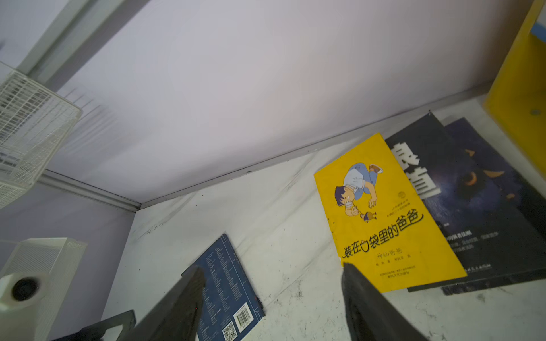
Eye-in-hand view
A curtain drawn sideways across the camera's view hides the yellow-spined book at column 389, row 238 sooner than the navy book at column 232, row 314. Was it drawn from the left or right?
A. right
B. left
A
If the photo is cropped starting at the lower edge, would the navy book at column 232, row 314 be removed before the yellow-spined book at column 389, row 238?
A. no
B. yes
B
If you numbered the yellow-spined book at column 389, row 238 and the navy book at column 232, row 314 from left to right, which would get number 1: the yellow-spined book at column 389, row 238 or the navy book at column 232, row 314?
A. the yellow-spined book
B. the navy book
B
